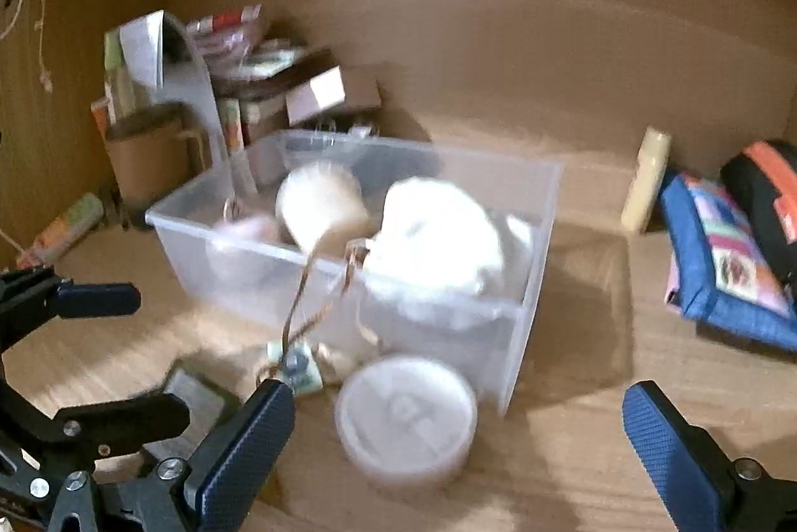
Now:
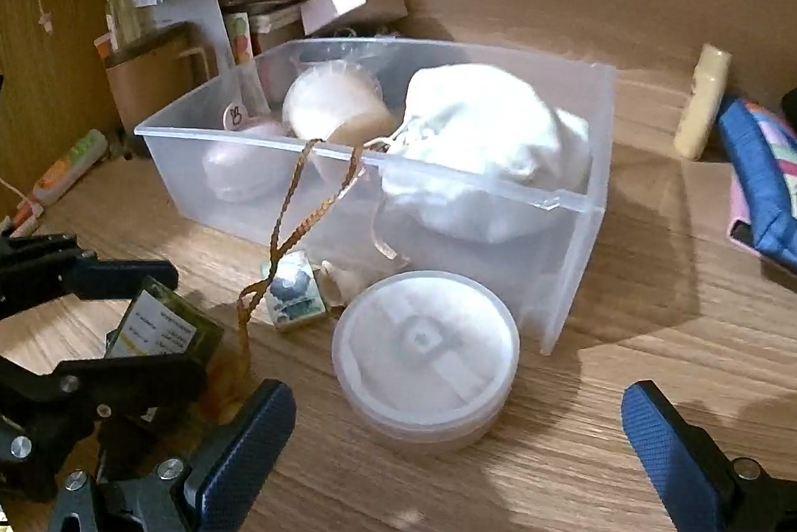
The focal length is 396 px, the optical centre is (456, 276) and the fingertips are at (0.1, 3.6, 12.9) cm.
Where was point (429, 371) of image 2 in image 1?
[410, 432]
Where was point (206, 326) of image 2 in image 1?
[228, 397]
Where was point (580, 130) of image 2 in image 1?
[525, 237]
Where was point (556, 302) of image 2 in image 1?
[505, 378]
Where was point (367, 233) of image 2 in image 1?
[354, 321]
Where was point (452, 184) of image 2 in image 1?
[420, 291]
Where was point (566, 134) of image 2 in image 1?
[512, 246]
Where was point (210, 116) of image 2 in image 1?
[210, 207]
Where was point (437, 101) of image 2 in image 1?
[408, 216]
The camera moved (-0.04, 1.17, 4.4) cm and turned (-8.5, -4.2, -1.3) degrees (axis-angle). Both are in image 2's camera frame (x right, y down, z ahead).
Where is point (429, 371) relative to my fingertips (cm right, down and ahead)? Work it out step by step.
Same point in image 1: (410, 432)
Lens distortion: small
Without the rotation = (410, 432) rotated by (8.5, 4.2, 1.3) degrees = (438, 366)
Disparity in x = 438 - 429 = 9 px, too small to triangulate
Depth ≈ 12.5 cm
Right of the camera = (x - centre x) · depth / focal length = (429 - 456) · 12.5 / 396 = -0.9 cm
Down from the camera = (y - centre y) · depth / focal length = (371 - 276) · 12.5 / 396 = 3.0 cm
Offset = (right, down, depth) - fingertips = (-0.9, 3.0, 12.5) - (0.1, 3.6, 12.9) = (-1.0, -0.6, -0.4) cm
If I closed now, would that point be between the fingertips? yes
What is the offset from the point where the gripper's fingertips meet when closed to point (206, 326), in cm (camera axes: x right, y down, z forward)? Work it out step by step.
Same point in image 1: (228, 397)
Lens distortion: large, but it has little effect on this depth
Without the rotation = (228, 397) rotated by (8.5, 4.2, 1.3) degrees = (270, 327)
Disparity in x = 270 - 206 = 64 px
Pixels from centre = 270 - 456 = -186 px
Depth = (focal length · move right - pixels from centre · move ahead) / disparity = (396 · (-0.04) - (-186) · 4.4) / 64 = (-15.84 - (-818.4)) / 64 = 802.56 / 64 = 12.5 cm
Right of the camera ≈ -9.3 cm
Down from the camera ≈ 1.9 cm
Offset = (right, down, depth) - fingertips = (-9.3, 1.9, 12.5) - (0.1, 3.6, 12.9) = (-9.4, -1.7, -0.4) cm
If I closed now, would that point be between the fingertips? no
